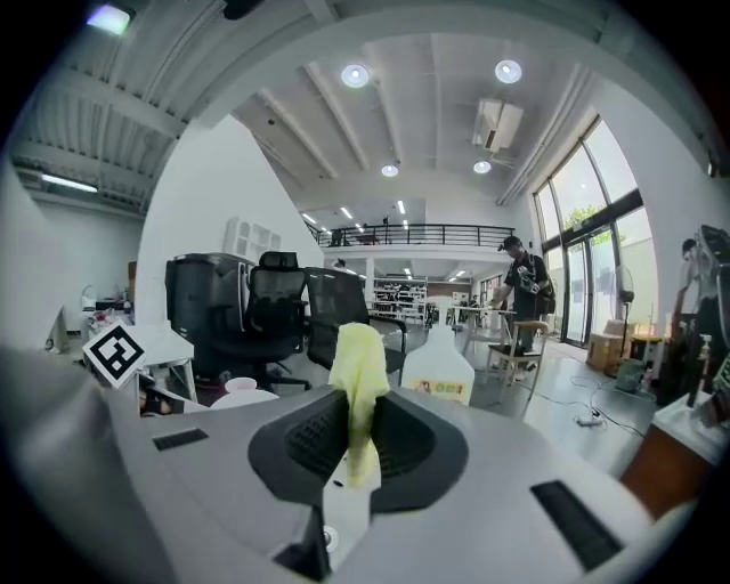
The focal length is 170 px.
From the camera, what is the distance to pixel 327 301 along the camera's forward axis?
109.8cm

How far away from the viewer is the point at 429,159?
477.6 cm

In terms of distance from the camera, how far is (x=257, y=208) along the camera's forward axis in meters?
2.489

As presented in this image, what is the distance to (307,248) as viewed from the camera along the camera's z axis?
13.003 ft

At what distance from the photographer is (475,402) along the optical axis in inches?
44.52

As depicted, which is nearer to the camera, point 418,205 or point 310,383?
point 310,383

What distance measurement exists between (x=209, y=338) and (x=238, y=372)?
38.3 cm

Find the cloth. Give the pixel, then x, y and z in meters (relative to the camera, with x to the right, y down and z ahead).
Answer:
(357,382), at (-0.004, 0.050, 0.096)

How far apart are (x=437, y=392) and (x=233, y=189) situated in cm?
325.6

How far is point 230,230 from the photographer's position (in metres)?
2.103

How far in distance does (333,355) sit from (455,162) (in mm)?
6908

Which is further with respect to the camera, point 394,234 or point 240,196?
point 394,234

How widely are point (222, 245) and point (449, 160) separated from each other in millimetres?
6746

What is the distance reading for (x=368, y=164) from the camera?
5.584 metres

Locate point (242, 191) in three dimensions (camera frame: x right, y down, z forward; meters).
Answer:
(-1.951, -1.709, 2.137)

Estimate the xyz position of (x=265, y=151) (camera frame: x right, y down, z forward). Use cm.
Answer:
(-332.1, -490.7, 421.0)

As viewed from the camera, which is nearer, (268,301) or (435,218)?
(268,301)

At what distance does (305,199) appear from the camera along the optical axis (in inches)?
251.77
